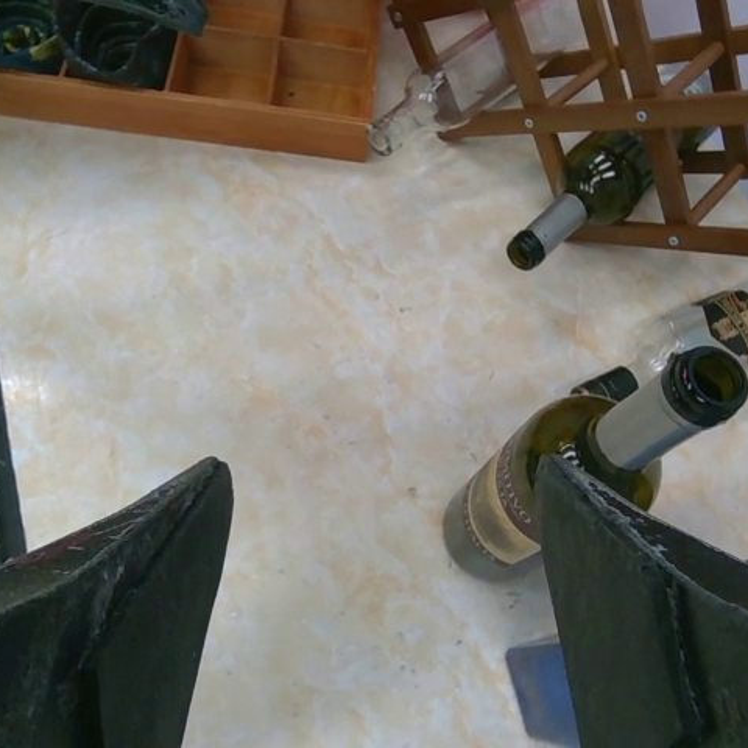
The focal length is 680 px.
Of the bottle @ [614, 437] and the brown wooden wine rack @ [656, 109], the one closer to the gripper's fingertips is the bottle.
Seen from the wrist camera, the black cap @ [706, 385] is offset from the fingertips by 11.5 centimetres to the right.
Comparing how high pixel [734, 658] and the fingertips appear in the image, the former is lower.
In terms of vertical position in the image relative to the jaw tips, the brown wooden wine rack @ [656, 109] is further up.
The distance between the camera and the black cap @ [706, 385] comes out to 24.4 centimetres.
